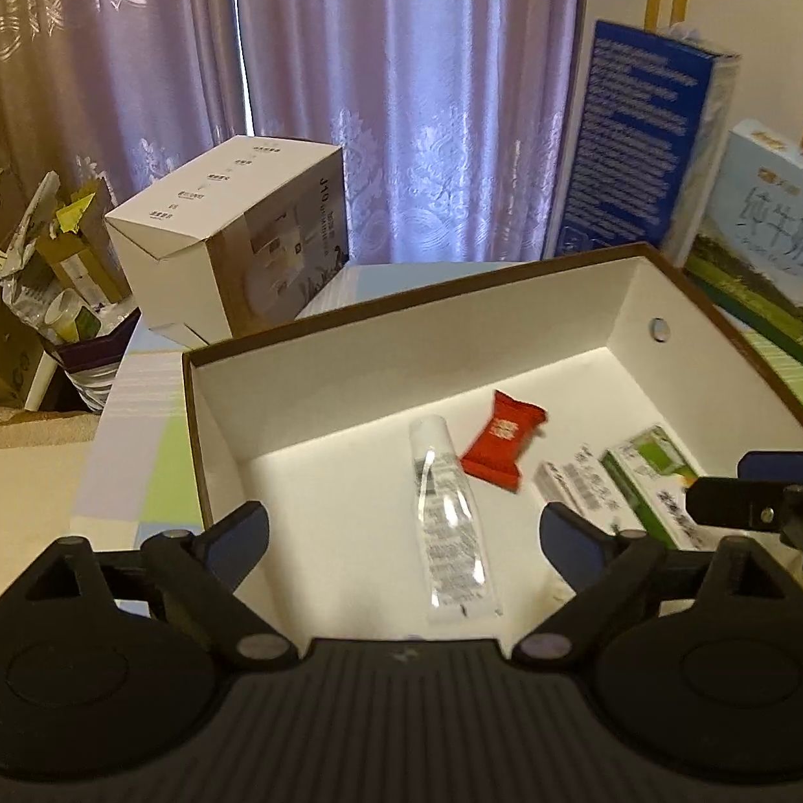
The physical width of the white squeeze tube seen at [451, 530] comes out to 39 mm.
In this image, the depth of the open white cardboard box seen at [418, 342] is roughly 317 mm.
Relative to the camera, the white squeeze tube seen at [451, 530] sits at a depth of 299 mm.
